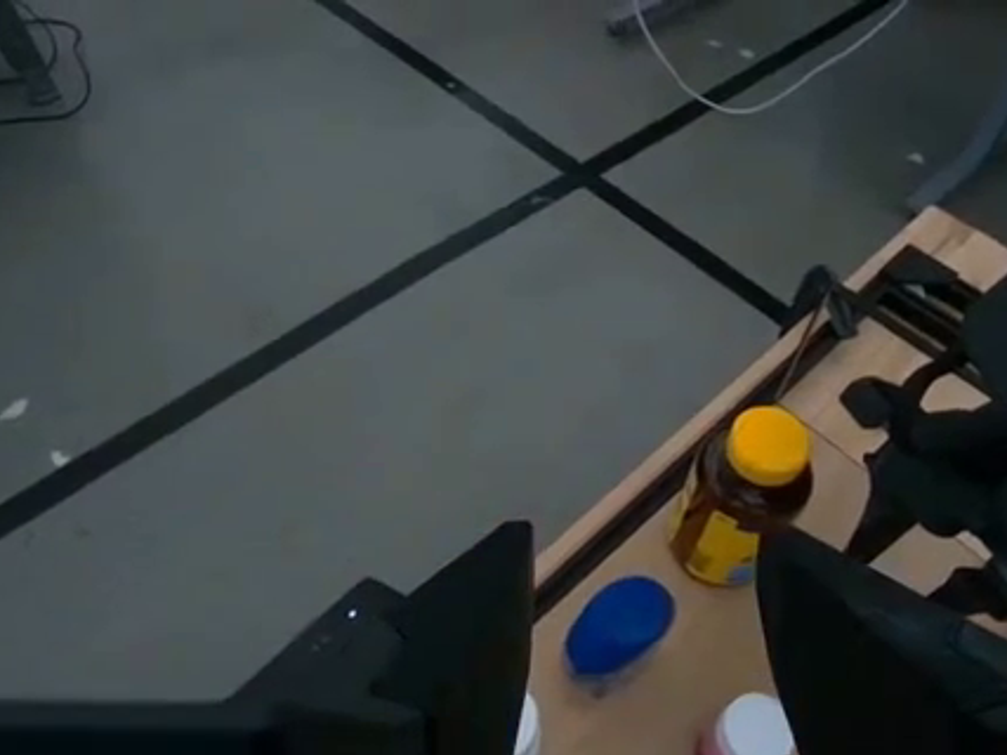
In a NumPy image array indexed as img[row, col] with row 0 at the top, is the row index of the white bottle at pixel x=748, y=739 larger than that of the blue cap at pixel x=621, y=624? yes
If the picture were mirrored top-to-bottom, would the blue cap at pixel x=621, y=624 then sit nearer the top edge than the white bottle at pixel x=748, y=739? no
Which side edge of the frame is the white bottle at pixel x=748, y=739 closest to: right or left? right
